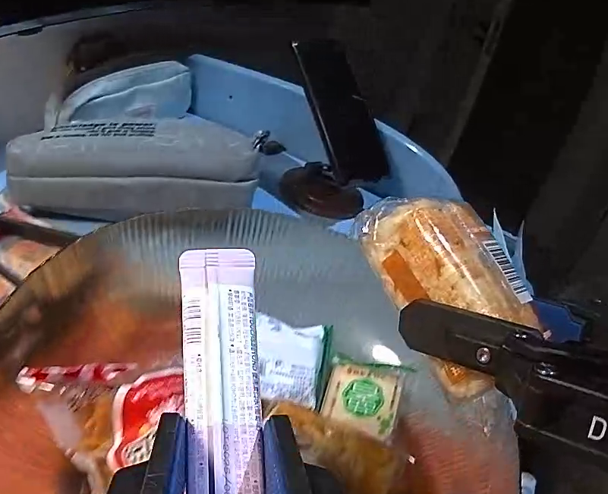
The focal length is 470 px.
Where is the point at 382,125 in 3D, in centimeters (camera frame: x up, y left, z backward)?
(13.9, -9.2, -52.0)

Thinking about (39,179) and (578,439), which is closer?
(578,439)

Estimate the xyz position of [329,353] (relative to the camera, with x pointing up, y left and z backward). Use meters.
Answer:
(-0.066, -0.017, -0.289)

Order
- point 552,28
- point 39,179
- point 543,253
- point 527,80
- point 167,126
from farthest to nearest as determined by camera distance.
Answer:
point 543,253 → point 527,80 → point 552,28 → point 167,126 → point 39,179

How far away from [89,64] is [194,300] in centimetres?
46.5

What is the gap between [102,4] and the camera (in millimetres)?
361

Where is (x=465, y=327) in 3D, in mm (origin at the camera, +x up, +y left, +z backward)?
(-25, -55, -150)

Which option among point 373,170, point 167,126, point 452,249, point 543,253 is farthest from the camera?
point 543,253

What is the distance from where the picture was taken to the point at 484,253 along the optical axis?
17.3cm

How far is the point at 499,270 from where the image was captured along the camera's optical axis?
0.172 metres

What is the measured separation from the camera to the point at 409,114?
1.962 metres

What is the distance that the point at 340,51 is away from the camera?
0.487 meters

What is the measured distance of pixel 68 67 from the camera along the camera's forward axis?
1.544ft

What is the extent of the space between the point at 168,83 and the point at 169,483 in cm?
52.0

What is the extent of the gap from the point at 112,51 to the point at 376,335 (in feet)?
1.513

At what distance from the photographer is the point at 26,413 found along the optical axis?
0.173 meters

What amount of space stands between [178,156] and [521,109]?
165.5cm

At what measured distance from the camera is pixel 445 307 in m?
0.158

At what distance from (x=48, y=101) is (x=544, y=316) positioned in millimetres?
483

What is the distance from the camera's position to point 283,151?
573mm

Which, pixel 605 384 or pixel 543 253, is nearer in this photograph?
pixel 605 384

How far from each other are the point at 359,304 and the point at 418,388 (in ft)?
0.220

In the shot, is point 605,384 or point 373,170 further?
point 373,170
